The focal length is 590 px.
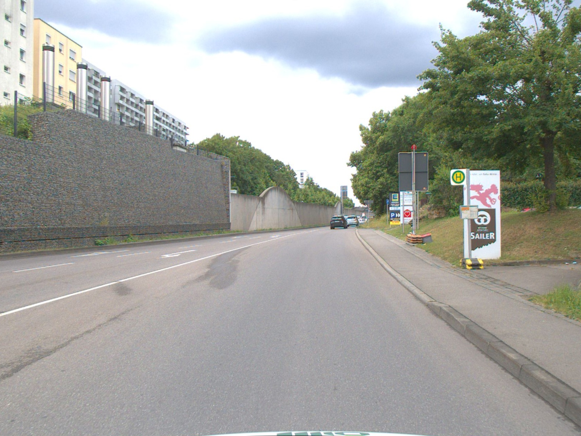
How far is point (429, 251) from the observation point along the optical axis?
2064 centimetres

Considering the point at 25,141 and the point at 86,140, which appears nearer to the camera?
the point at 25,141

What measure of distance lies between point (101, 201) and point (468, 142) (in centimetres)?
1880

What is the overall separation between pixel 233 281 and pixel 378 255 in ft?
24.9

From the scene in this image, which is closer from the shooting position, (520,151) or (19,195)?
(520,151)

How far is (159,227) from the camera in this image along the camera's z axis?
35.5 m

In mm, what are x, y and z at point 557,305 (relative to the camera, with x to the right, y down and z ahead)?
(3822, 1185, 8390)

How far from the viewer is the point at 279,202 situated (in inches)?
2682

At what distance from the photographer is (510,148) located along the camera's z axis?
19.1 m

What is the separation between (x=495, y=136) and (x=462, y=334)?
11.3 metres

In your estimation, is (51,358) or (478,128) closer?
(51,358)

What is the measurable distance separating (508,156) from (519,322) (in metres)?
11.7

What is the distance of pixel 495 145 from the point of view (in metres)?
18.5

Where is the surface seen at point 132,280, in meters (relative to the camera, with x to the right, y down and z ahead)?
(-3.57, 1.35, 13.30)

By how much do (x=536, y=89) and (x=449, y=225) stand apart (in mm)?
10026

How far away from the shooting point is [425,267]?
15409 millimetres

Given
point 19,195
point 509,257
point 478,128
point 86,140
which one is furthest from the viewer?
point 86,140

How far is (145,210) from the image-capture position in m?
34.3

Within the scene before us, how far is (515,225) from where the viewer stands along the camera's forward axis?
18.7m

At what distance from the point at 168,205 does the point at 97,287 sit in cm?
2617

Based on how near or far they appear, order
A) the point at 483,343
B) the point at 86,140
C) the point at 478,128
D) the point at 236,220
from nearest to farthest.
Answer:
the point at 483,343 → the point at 478,128 → the point at 86,140 → the point at 236,220

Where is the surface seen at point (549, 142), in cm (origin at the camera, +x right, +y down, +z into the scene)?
(842, -232, 1899)

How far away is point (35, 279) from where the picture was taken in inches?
526
